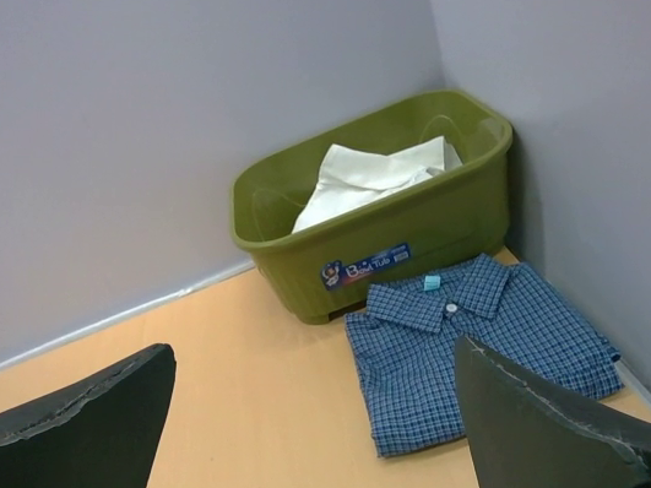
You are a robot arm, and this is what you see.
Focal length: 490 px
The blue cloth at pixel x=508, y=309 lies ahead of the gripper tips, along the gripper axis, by 251 millimetres.
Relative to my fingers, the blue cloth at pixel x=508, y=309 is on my right.
